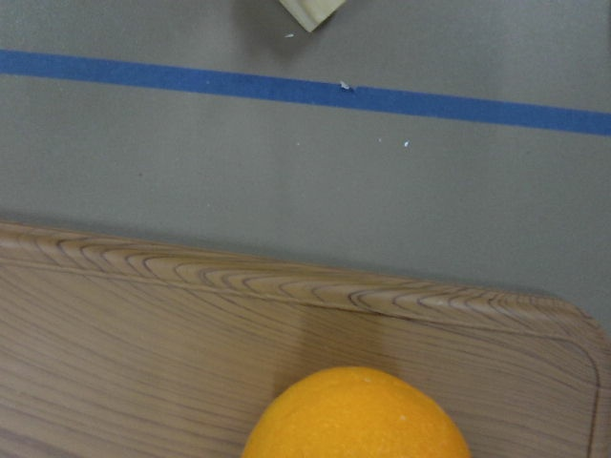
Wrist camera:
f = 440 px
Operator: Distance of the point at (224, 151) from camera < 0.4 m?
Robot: Yes
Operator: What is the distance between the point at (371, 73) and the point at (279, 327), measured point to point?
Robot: 0.114 m
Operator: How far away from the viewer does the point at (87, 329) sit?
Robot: 0.171 m
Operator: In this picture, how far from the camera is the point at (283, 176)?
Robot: 0.189 m
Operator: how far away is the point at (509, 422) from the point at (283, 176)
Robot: 0.136 m
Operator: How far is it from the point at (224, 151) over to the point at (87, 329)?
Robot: 0.089 m
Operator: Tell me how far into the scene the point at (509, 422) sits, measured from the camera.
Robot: 0.177 m
